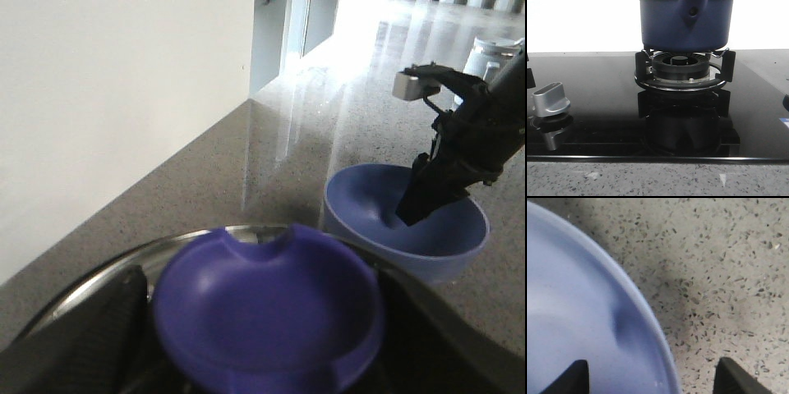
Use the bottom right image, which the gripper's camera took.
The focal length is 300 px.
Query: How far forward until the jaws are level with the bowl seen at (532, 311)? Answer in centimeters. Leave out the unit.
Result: 4.8
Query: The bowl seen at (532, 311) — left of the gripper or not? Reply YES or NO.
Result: YES
